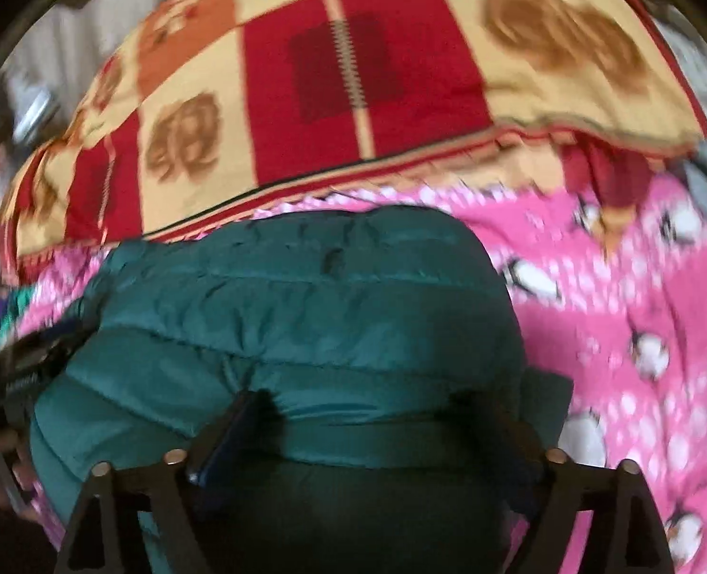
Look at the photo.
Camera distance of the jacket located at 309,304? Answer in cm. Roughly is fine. roughly 13 cm
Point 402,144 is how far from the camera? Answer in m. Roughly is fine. roughly 0.28 m
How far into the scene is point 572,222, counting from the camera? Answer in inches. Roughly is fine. roughly 9 in
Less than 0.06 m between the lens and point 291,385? no
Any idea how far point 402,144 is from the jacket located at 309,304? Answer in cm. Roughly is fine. roughly 23 cm
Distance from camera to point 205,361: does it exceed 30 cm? no
